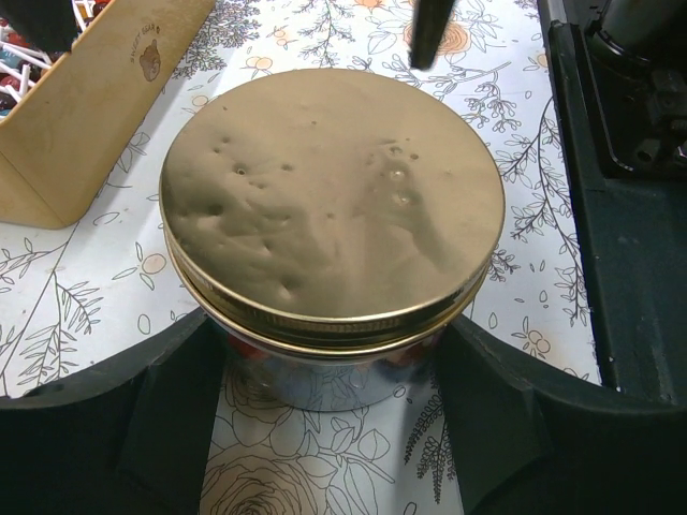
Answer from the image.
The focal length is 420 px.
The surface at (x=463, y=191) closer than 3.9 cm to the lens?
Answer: no
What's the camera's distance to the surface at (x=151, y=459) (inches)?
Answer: 3.3
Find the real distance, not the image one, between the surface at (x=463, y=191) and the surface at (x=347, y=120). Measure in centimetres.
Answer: 3.5
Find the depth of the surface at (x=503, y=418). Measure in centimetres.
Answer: 8.6
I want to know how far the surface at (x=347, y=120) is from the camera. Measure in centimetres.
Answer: 10.8
